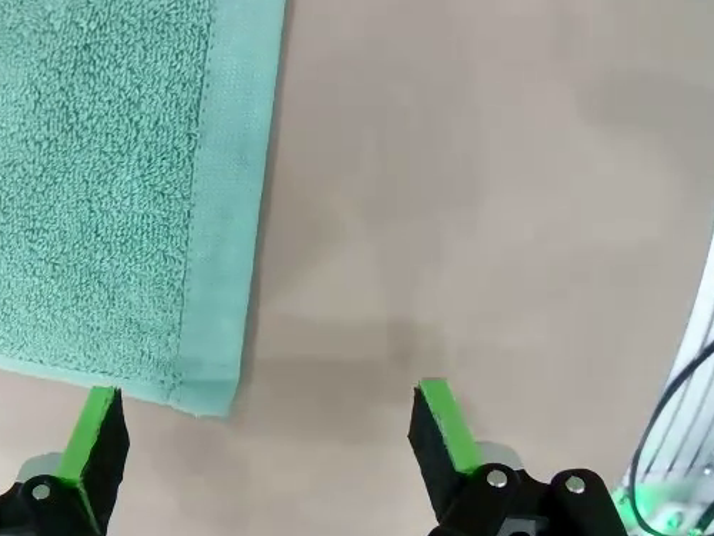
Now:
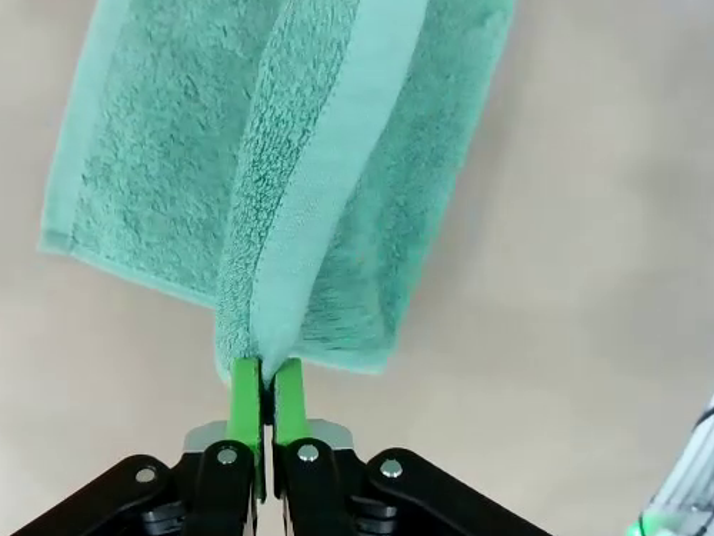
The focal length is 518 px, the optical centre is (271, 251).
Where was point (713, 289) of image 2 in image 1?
[644, 154]
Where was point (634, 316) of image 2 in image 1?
[480, 222]
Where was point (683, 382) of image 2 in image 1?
[622, 328]
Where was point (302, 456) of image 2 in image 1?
on the gripper
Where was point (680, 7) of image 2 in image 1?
out of view
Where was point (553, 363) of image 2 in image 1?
[329, 326]
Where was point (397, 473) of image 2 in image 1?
on the gripper
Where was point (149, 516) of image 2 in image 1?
on the gripper
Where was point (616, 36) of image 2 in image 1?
out of view
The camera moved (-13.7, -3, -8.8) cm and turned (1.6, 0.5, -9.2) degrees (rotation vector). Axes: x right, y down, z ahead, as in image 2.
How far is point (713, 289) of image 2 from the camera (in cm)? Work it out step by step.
Same point in image 1: (644, 154)
Lens distortion: too large to triangulate
Estimated depth ≈ 22.3 cm
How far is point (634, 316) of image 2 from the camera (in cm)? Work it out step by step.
Same point in image 1: (480, 222)
Lens distortion: too large to triangulate
Estimated depth ≈ 23.2 cm
